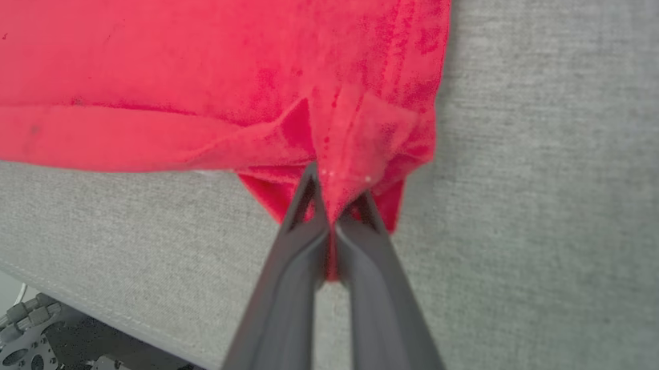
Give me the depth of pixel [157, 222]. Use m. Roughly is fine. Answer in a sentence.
The distance from the camera to pixel [157, 222] is 0.17 m.
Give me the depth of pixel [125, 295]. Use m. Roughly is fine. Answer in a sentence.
The distance from the camera to pixel [125, 295] is 0.18 m.
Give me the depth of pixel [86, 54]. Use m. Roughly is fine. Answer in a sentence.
The distance from the camera to pixel [86, 54] is 0.18 m.
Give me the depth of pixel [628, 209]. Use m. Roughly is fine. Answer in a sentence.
The distance from the camera to pixel [628, 209] is 0.11 m.
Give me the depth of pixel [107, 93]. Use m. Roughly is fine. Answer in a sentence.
The distance from the camera to pixel [107, 93] is 0.17 m.
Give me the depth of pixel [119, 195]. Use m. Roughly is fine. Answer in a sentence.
The distance from the camera to pixel [119, 195] is 0.18 m.
